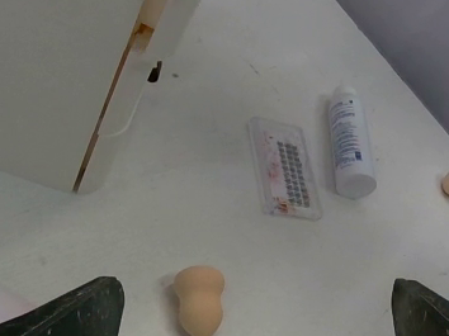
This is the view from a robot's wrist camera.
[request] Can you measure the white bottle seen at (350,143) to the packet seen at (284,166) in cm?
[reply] 8.0 cm.
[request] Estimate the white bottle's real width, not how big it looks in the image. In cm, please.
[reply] 4.4 cm.
